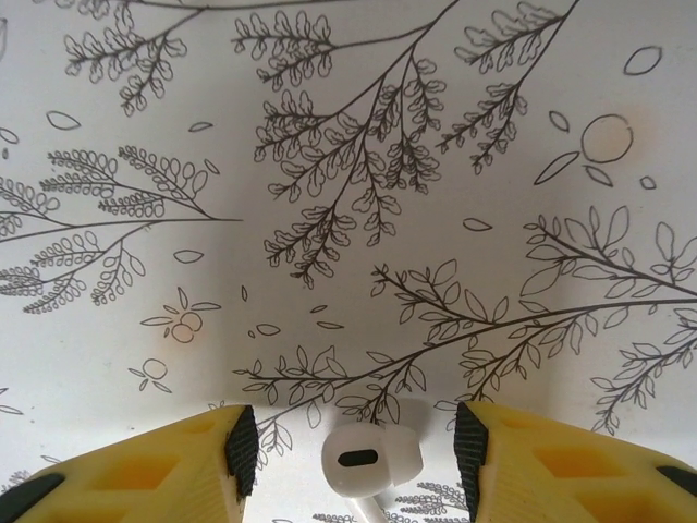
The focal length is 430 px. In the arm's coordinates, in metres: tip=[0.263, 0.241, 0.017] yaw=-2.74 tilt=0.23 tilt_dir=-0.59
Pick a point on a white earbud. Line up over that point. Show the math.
White earbud: at (376, 455)
Spot straight below the gripper: (357, 422)
Error right in the image ≈ 0.004 m
Error up in the image ≈ -0.007 m
Image right, in the arm's axes = (cos(yaw), sin(yaw)) = (cos(-2.74), sin(-2.74)) = (-0.920, -0.391)
Image up, in the arm's axes = (-sin(yaw), cos(yaw)) = (0.391, -0.920)
Move = error right · image right + error up · image up = 0.004 · (-0.920, -0.391) + (-0.007) · (0.391, -0.920) = (-0.006, 0.005) m
Goal = tip + move = (0.263, 0.241) + (-0.006, 0.005) = (0.257, 0.246) m
Length of the move = √((-0.006)² + 0.005²) = 0.008 m
Lined up to begin with (within 0.02 m)? 0.008 < 0.02, so yes
